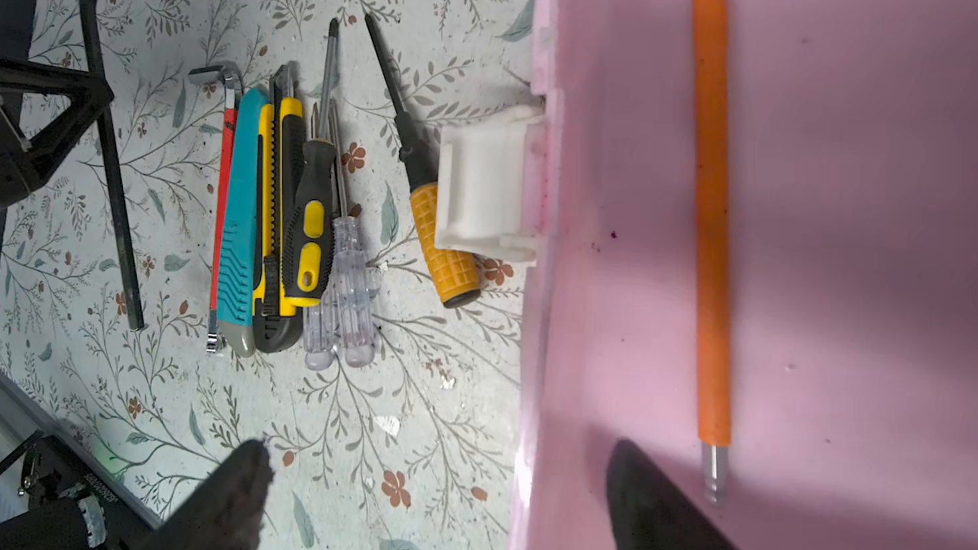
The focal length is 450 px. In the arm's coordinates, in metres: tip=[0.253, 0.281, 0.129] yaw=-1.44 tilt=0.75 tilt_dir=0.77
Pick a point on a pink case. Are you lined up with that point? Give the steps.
Pink case: at (857, 169)
Spot straight below the gripper: (509, 404)
Error right in the picture ≈ 0.102 m
Error up in the picture ≈ 0.068 m
Picture right, in the arm's axes = (cos(yaw), sin(yaw)) = (cos(-1.44), sin(-1.44)) = (0.130, -0.991)
Picture up, in the arm's axes = (-sin(yaw), cos(yaw)) = (0.991, 0.130)
Move = error right × picture right + error up × picture up = 0.102 × (0.130, -0.991) + 0.068 × (0.991, 0.130) = (0.081, -0.092) m
Goal = tip + move = (0.253, 0.281) + (0.081, -0.092) = (0.334, 0.189) m
Length of the move = √(0.081² + (-0.092)²) = 0.123 m
Lined up (within 0.02 m)? 0.123 ≥ 0.02, so no
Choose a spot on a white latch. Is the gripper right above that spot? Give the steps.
White latch: at (485, 183)
Spot straight below the gripper: (509, 404)
Error right in the picture ≈ -0.018 m
Error up in the picture ≈ 0.069 m
Picture right, in the arm's axes = (cos(yaw), sin(yaw)) = (cos(-1.44), sin(-1.44)) = (0.130, -0.991)
Picture up, in the arm's axes = (-sin(yaw), cos(yaw)) = (0.991, 0.130)
Move = error right × picture right + error up × picture up = -0.018 × (0.130, -0.991) + 0.069 × (0.991, 0.130) = (0.066, 0.027) m
Goal = tip + move = (0.253, 0.281) + (0.066, 0.027) = (0.319, 0.308) m
Length of the move = √(0.066² + 0.027²) = 0.071 m
Lined up (within 0.02 m)? 0.071 ≥ 0.02, so no
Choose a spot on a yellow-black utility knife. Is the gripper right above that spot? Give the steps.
Yellow-black utility knife: at (276, 209)
Spot straight below the gripper: (509, 404)
Error right in the picture ≈ -0.167 m
Error up in the picture ≈ 0.071 m
Picture right, in the arm's axes = (cos(yaw), sin(yaw)) = (cos(-1.44), sin(-1.44)) = (0.130, -0.991)
Picture up, in the arm's axes = (-sin(yaw), cos(yaw)) = (0.991, 0.130)
Move = error right × picture right + error up × picture up = -0.167 × (0.130, -0.991) + 0.071 × (0.991, 0.130) = (0.049, 0.175) m
Goal = tip + move = (0.253, 0.281) + (0.049, 0.175) = (0.302, 0.456) m
Length of the move = √(0.049² + 0.175²) = 0.182 m
Lined up (within 0.02 m)? 0.182 ≥ 0.02, so no
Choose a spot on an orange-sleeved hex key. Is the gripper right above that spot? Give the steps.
Orange-sleeved hex key: at (711, 209)
Spot straight below the gripper: (509, 404)
Error right in the picture ≈ 0.058 m
Error up in the picture ≈ 0.058 m
Picture right, in the arm's axes = (cos(yaw), sin(yaw)) = (cos(-1.44), sin(-1.44)) = (0.130, -0.991)
Picture up, in the arm's axes = (-sin(yaw), cos(yaw)) = (0.991, 0.130)
Move = error right × picture right + error up × picture up = 0.058 × (0.130, -0.991) + 0.058 × (0.991, 0.130) = (0.065, -0.050) m
Goal = tip + move = (0.253, 0.281) + (0.065, -0.050) = (0.318, 0.231) m
Length of the move = √(0.065² + (-0.050)²) = 0.082 m
Lined up (within 0.02 m)? 0.082 ≥ 0.02, so no
